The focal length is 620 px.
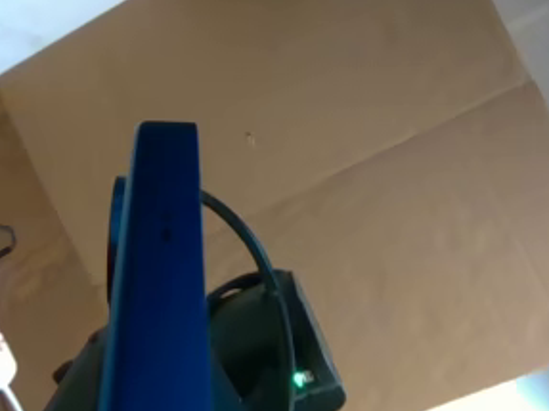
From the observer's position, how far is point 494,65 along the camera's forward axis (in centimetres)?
98.8

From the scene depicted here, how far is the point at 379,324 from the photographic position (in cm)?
105.6

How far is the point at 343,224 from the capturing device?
1.040 meters

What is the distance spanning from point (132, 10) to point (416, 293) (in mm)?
645

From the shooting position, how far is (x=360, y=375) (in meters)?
1.067

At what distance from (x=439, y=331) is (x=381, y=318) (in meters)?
0.087

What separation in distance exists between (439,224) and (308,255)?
204mm

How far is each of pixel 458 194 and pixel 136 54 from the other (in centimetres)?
55.5

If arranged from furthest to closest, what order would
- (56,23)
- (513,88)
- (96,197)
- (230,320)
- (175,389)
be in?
(96,197) > (513,88) > (56,23) > (230,320) > (175,389)

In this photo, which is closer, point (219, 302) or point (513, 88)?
point (219, 302)

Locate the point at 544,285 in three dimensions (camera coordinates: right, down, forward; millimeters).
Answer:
(394, 117, 1035)

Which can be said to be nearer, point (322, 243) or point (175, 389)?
point (175, 389)

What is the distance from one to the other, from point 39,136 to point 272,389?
881 mm

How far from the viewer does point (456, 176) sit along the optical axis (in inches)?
40.11

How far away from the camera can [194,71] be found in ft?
3.307

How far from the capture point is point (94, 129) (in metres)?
1.035

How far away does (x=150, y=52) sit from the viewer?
39.57 inches

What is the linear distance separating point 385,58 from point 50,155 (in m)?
0.581

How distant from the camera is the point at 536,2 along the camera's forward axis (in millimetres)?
3350

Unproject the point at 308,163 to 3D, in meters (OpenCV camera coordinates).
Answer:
(0.050, -0.069, 1.027)

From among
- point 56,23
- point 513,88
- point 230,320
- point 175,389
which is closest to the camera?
point 175,389

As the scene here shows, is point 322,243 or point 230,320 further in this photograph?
point 322,243

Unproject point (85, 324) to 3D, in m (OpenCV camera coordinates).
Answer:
(-0.310, 0.195, 0.995)
